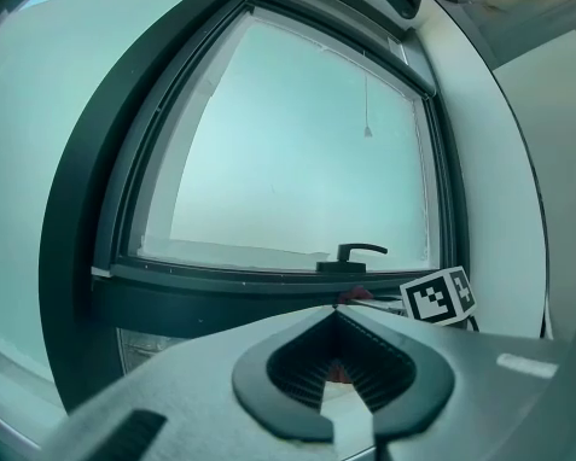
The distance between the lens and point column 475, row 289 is 391 millimetres.
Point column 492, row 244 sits 361 millimetres from the camera.
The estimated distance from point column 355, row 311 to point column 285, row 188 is 327 millimetres.
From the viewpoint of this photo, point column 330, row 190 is 420 millimetres away.
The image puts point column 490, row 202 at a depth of 373 millimetres.
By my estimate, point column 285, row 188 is 388 millimetres from the camera.
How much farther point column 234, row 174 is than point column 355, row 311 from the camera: 269 millimetres.
